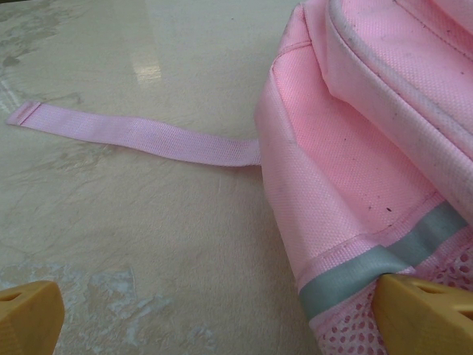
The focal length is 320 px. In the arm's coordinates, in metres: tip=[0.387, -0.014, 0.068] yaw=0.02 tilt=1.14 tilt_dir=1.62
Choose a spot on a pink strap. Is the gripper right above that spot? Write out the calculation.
Pink strap: pixel (150, 136)
Spot straight below the gripper: (228, 338)
Error right in the picture ≈ -0.049 m
Error up in the picture ≈ 0.124 m
Picture right, in the arm's axes = (cos(yaw), sin(yaw)) = (cos(0.02), sin(0.02)) = (1.000, 0.020)
Picture up, in the arm's axes = (-sin(yaw), cos(yaw)) = (-0.020, 1.000)
Move = error right · picture right + error up · picture up = -0.049 · (1.000, 0.020) + 0.124 · (-0.020, 1.000) = (-0.051, 0.123) m
Goal = tip + move = (0.387, -0.014) + (-0.051, 0.123) = (0.336, 0.109) m
Distance to move = √((-0.051)² + 0.123²) = 0.133 m
Lined up (within 0.02 m)? 0.133 ≥ 0.02, so no
